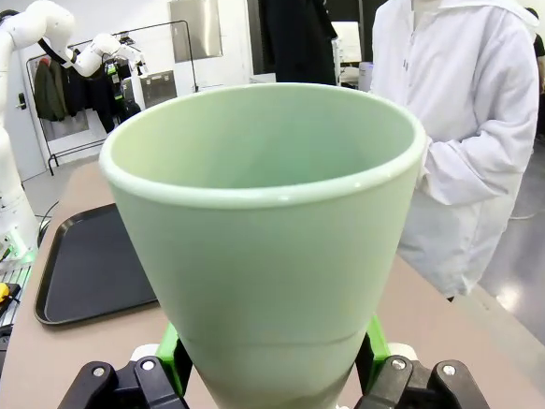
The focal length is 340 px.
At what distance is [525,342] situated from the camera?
118.3 centimetres

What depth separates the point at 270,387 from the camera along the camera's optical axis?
9.3cm

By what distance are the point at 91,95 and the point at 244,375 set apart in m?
3.97

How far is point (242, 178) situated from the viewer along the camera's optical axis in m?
0.12

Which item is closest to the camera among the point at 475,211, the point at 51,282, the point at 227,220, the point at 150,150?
the point at 227,220

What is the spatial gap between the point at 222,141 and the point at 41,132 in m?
4.36

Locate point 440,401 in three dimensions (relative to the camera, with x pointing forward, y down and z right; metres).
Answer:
(0.081, 0.058, 0.051)

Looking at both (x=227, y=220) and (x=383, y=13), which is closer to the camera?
(x=227, y=220)

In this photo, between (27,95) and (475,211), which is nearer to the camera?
(475,211)

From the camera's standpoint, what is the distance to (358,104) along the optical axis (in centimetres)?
9.9

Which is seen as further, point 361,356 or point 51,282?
point 51,282

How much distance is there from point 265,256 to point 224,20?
174.76 inches

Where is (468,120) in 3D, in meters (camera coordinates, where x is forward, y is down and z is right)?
(0.560, -0.163, 0.373)

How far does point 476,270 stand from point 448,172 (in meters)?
0.30

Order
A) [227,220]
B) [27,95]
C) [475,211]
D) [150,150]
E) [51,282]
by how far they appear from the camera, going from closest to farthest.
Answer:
[227,220]
[150,150]
[51,282]
[475,211]
[27,95]

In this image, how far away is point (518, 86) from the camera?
45.8cm

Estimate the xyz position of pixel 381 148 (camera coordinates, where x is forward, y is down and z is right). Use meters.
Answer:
(0.094, -0.016, 0.032)

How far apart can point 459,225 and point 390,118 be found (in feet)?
2.11

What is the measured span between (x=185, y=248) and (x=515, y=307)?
190.9 centimetres

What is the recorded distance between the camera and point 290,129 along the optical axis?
0.12 meters

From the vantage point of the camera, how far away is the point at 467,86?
531 millimetres

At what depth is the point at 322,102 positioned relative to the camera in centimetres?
10.8

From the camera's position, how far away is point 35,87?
3.00 m
